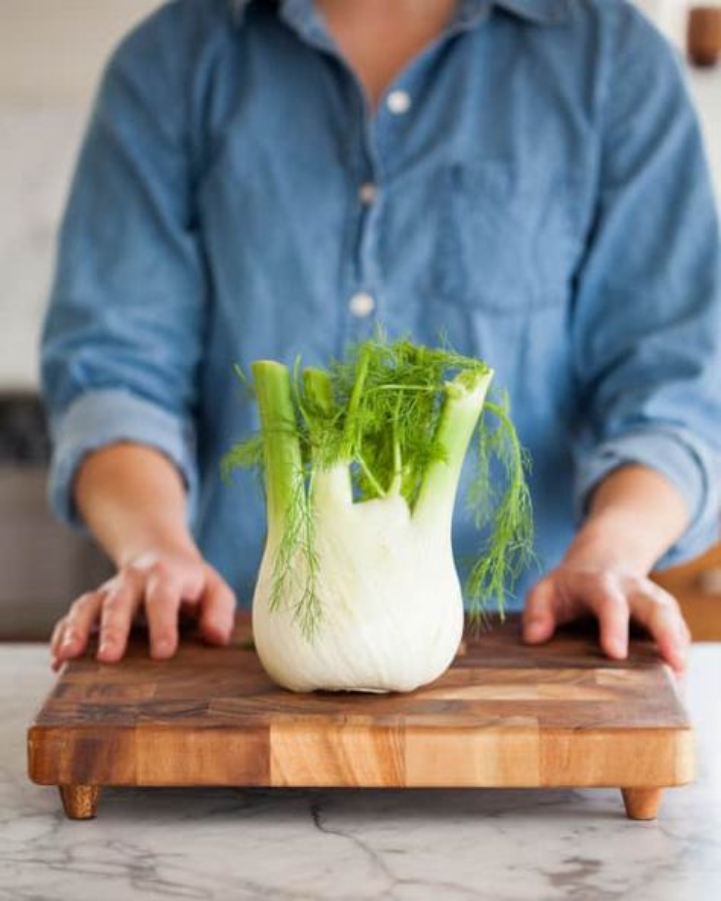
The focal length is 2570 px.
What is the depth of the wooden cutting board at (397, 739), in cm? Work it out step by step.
Edges: (29, 727), (691, 727)
True span ≈ 34.5 cm
Apparent span = 691 - 29 = 662 px
Depth = focal length · true span / apparent span = 2570 · 34.5 / 662 = 133.9 cm
